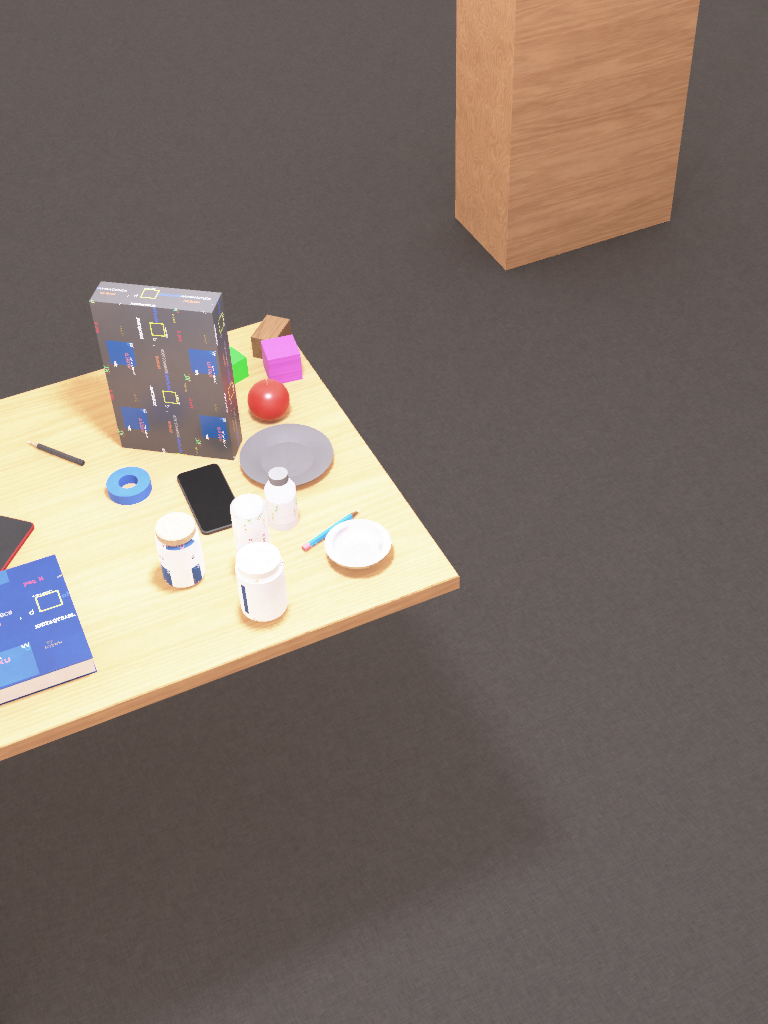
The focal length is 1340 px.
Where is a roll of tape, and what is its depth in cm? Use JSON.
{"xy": [132, 492], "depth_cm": 216.7}
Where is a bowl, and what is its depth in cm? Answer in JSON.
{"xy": [357, 544], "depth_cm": 208.9}
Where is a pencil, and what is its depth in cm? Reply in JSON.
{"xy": [58, 453], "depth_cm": 225.5}
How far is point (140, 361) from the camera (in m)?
2.128
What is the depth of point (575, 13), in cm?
340.7
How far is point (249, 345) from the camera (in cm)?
246.5
